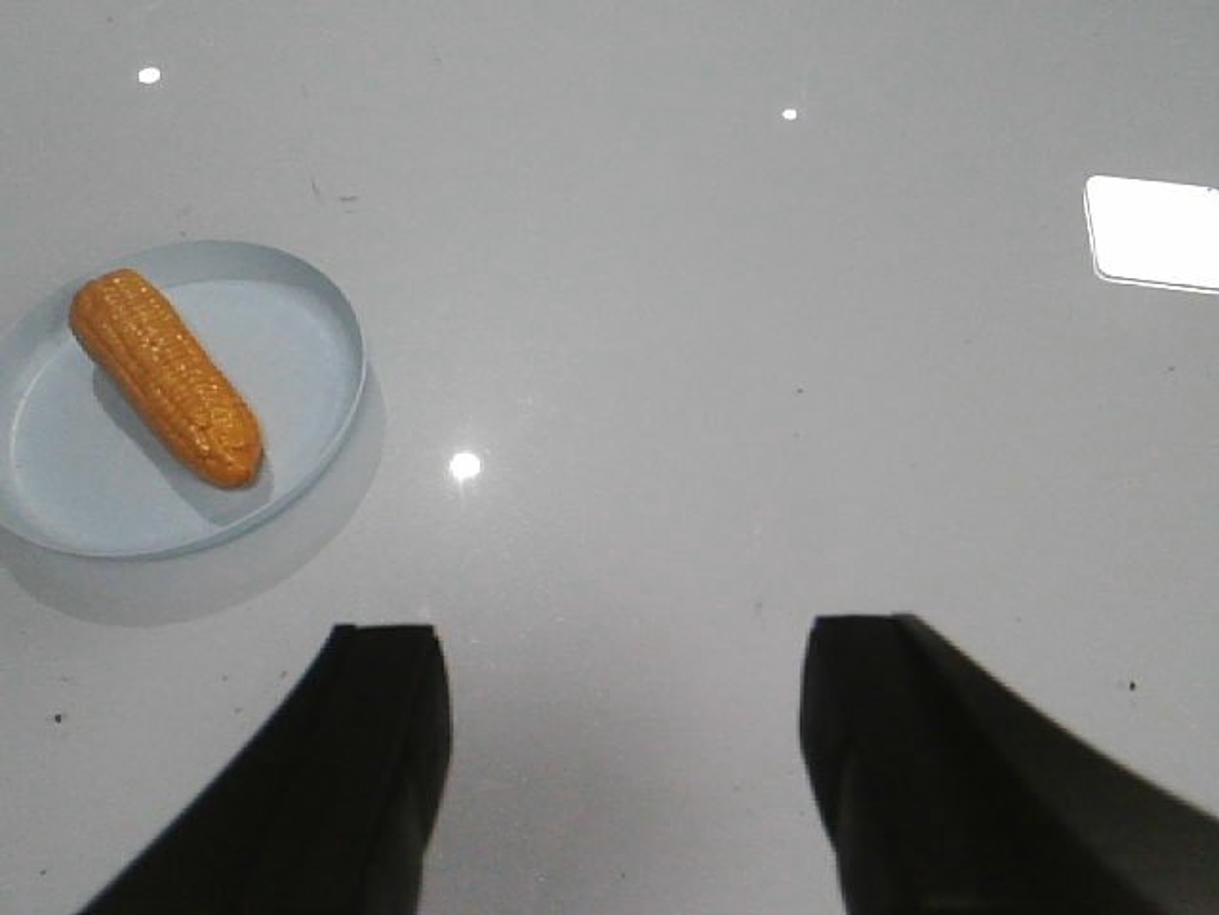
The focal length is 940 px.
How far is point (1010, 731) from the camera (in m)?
0.085
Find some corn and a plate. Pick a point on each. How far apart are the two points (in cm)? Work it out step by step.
Corn: at (124, 323), depth ≈ 43.4 cm
Plate: at (90, 487), depth ≈ 43.5 cm
Difference across the image ≈ 7.7 cm
Depth difference = 43.5 - 43.4 = 0.1 cm
Straight-line distance = √(difference across the image² + depth difference²) = √(7.7² + 0.1²) = 7.7 cm
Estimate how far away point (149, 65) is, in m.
0.609
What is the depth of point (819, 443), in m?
0.445
